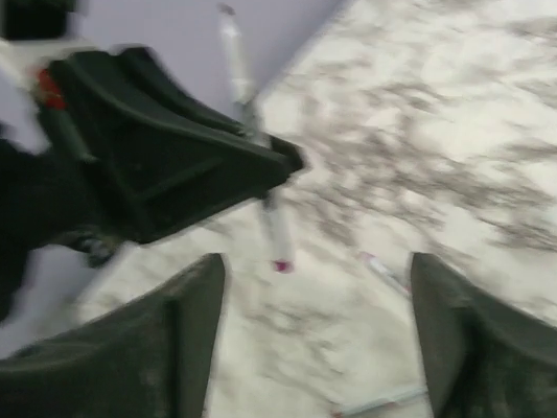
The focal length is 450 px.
Find the depth of pixel (142, 176). (Unit: centimeters) Round it. Tell me briefly.
24 cm from the camera.
Pick the nearer of pixel (145, 275) and pixel (109, 140). Answer in a sentence.
I'd say pixel (109, 140).
delta depth pixel (344, 294) vs pixel (3, 7)? (Unit: centimeters) Round it. Tell me briefly.
20 cm, approximately.
From the camera's point of view, is pixel (537, 296) more than 20 cm away?
yes
Tell me the distance between the camera and pixel (137, 59). (Unit: centimeters) Round it. Answer in a sentence.
The depth is 26 cm.
From pixel (145, 275), how far is pixel (3, 7)? (Unit: centimeters) Round it. Answer in a sentence.
That's roughly 47 cm.
